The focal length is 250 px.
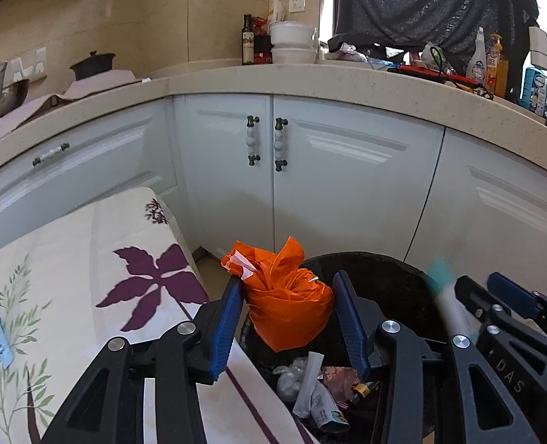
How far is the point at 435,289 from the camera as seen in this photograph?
0.26 m

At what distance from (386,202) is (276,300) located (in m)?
0.39

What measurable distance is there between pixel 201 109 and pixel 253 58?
0.38m

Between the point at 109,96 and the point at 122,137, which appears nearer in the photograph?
the point at 109,96

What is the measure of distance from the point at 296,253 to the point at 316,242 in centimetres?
47.6

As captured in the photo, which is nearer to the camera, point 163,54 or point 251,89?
point 251,89

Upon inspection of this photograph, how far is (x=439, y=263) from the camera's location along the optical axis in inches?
15.57

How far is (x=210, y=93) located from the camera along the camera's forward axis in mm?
556

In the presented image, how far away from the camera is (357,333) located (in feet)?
0.24

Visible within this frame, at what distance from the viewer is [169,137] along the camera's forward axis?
0.71 meters

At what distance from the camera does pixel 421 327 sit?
11.16 inches

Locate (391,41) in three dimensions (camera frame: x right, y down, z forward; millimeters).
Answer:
(426, -674, 650)

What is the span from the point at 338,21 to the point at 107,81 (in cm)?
92.3

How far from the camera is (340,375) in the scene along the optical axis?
285 millimetres

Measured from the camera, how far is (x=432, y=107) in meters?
0.27

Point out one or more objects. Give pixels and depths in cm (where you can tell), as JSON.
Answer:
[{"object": "floral cloth", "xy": [64, 271]}, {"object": "knotted orange plastic bag", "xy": [284, 303], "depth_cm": 10.0}, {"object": "black trash bin", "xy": [397, 283], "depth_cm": 31.9}, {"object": "cluttered countertop", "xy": [365, 83], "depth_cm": 31.6}, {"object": "pale blue strip", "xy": [1, 339]}]

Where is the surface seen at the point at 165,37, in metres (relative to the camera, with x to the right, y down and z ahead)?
(-0.444, -0.729, 0.699)

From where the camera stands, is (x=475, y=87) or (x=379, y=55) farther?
(x=379, y=55)
